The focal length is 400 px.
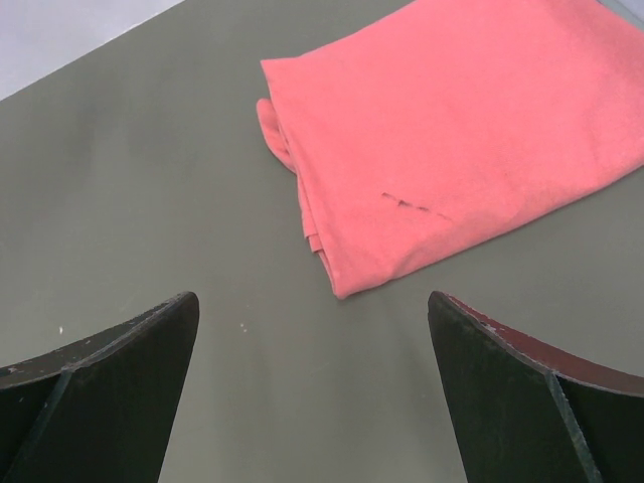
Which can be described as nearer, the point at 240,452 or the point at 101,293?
the point at 240,452

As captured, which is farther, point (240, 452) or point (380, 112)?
point (380, 112)

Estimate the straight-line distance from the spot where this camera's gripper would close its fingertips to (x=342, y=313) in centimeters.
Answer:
12.4

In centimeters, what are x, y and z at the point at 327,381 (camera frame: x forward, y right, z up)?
(25.3, 0.4, -8.8)

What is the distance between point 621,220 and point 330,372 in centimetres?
20.3

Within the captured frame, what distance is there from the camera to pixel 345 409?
0.243 metres

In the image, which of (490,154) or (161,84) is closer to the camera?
(490,154)

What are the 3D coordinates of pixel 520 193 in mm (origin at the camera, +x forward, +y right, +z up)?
(247, 126, 32)

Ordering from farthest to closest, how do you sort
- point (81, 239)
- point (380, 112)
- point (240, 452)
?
point (81, 239) > point (380, 112) > point (240, 452)

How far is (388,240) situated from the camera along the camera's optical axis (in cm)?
25.8

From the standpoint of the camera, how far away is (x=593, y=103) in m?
0.250

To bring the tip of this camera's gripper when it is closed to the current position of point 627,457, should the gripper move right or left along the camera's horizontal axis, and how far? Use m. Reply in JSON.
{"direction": "right", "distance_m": 0.048}

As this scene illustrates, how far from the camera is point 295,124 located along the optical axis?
31.7 cm

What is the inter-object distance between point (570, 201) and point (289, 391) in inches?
8.52

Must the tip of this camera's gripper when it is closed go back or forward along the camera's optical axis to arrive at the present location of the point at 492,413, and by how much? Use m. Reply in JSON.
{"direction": "back", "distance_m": 0.053}

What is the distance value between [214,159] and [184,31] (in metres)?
0.218

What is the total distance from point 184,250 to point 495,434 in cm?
29.0

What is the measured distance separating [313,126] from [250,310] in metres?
0.151

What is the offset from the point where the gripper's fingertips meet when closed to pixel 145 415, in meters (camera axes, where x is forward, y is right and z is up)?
(-0.046, -0.043, -0.025)

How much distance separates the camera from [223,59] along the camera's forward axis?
1.393 feet

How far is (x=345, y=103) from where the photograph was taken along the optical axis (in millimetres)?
309

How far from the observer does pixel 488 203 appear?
0.249 metres

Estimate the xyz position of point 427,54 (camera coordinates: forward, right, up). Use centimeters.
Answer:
(30.5, 8.2, 14.8)

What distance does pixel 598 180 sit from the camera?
23.9cm

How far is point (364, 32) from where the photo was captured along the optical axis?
0.332 m

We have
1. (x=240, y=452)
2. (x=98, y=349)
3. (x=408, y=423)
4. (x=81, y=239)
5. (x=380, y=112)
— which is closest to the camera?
(x=98, y=349)

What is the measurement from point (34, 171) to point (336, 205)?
1.273 feet
